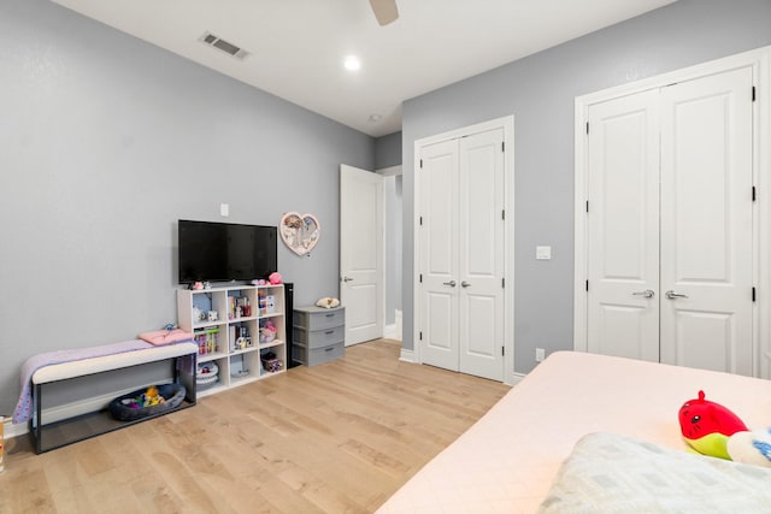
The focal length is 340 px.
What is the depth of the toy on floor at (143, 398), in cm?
259.8
